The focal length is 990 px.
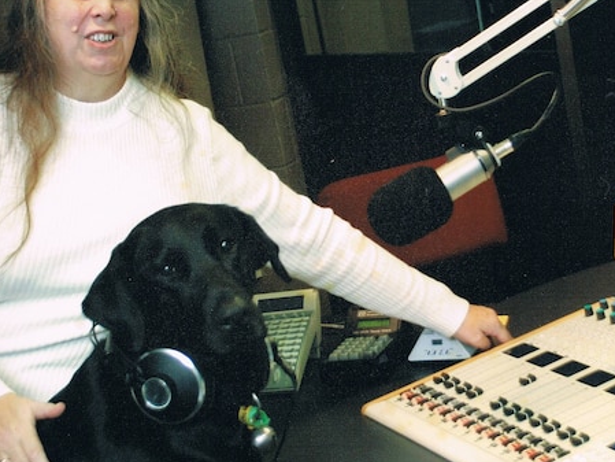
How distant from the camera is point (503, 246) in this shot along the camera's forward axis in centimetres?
211

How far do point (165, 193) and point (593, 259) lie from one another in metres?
1.14

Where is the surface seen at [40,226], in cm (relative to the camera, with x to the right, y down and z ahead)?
(-34, 0, 130)

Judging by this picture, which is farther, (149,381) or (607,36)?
(607,36)

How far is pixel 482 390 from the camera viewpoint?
5.04ft

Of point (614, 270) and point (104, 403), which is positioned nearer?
point (104, 403)

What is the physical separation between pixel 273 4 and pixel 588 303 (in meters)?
0.79

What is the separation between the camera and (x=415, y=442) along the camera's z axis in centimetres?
149

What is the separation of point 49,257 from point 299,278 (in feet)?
1.75

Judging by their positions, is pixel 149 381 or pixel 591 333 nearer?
pixel 149 381

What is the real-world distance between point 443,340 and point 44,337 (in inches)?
29.1

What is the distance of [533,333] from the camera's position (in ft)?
5.58

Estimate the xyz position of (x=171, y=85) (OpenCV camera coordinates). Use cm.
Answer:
(-19, -21, 145)

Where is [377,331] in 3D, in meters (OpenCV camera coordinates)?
(0.13, 0.18, 1.81)

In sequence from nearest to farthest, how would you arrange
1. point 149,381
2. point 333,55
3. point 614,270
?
1. point 149,381
2. point 333,55
3. point 614,270

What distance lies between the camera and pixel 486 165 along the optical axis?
1495 millimetres

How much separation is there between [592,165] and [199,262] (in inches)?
47.4

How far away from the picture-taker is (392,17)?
1698 mm

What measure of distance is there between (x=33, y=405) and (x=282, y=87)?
0.63 meters

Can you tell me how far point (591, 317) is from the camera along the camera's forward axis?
68.0 inches

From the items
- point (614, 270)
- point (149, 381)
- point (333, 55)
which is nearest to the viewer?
point (149, 381)

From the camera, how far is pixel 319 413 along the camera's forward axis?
1.67 m

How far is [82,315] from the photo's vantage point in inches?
51.9
